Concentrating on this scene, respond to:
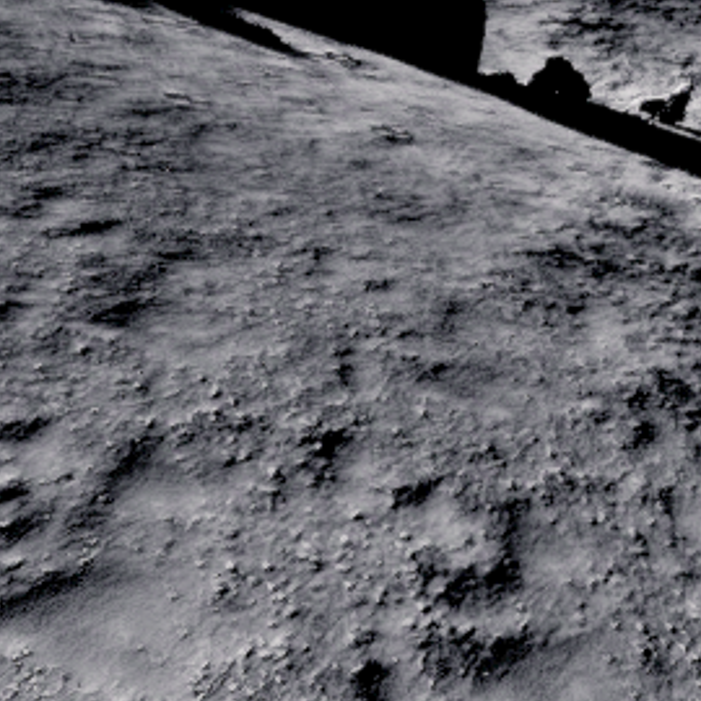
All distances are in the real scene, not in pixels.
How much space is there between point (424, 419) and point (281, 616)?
3.49m

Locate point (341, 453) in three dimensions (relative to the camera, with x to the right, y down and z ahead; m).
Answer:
(-0.13, 1.13, 9.22)

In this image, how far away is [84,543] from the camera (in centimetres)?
733

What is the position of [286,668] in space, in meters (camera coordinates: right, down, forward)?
(-0.55, 2.65, 6.96)

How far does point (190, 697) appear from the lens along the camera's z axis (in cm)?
650

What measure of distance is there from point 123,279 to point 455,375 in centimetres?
451

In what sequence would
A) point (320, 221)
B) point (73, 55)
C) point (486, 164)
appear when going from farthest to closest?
point (486, 164), point (73, 55), point (320, 221)

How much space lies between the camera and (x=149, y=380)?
924 centimetres

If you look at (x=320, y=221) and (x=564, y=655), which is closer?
(x=564, y=655)

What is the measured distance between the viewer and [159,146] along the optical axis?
45.2 feet

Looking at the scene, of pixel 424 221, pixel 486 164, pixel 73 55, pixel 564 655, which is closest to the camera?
pixel 564 655

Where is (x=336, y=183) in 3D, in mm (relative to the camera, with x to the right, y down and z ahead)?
(-297, -2963, 14631)

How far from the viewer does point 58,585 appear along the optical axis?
6918mm

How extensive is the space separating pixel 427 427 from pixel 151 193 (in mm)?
5734

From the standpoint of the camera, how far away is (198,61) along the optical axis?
1754 cm

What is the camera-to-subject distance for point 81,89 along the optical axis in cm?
1466

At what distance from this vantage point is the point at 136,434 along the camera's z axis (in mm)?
8537

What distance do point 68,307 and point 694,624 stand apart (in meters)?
7.70

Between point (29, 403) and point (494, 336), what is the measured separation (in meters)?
6.52

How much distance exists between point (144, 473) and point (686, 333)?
9.48 m

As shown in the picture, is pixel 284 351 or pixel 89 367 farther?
pixel 284 351

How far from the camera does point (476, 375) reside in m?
11.1

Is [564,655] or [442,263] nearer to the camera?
[564,655]
